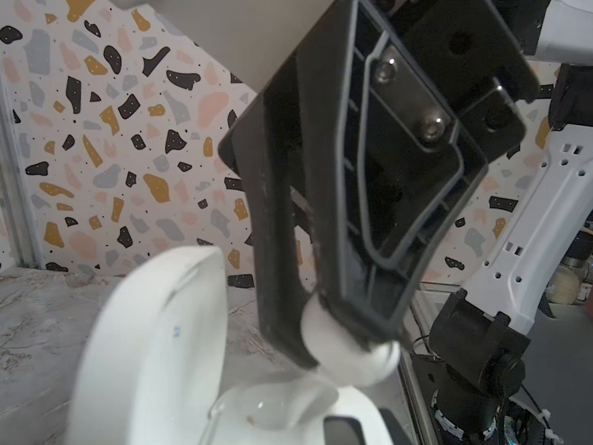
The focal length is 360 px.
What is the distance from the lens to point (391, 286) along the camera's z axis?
0.075m

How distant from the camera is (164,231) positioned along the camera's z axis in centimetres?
72.4

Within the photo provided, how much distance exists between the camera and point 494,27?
4.14 inches

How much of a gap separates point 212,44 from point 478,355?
364 mm

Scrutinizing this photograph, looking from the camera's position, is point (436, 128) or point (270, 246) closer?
point (270, 246)

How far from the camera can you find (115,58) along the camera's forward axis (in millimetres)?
625

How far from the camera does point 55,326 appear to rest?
1.752 feet

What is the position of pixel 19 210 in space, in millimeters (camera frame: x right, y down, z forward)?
(-547, -22, 697)

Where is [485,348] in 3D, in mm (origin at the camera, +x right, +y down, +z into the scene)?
(188, 118, 353)

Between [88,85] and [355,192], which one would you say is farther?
[88,85]

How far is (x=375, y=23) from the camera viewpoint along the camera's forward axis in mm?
99

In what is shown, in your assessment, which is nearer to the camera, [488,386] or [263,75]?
[263,75]

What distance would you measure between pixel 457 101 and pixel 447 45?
1.7cm

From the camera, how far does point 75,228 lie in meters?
0.727

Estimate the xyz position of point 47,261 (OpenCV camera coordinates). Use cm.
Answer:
(-53.3, 7.8, 75.1)

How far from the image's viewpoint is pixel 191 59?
0.624 metres

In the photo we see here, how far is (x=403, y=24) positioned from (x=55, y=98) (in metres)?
0.727

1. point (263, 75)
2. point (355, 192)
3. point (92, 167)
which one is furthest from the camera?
point (92, 167)

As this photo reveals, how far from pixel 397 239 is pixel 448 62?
61mm

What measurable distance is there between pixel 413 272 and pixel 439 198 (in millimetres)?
25

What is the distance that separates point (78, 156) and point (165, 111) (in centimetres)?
19.2

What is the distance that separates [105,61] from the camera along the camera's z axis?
0.627 metres

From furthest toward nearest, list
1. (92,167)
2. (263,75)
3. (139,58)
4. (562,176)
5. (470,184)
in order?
(92,167) → (139,58) → (562,176) → (263,75) → (470,184)
